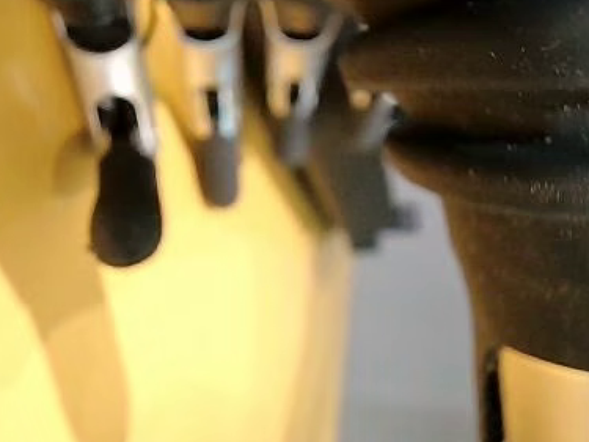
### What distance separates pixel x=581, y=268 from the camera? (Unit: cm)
6.1

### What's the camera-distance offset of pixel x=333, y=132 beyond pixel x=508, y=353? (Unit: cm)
8.1

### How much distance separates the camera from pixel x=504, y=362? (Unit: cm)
7.4

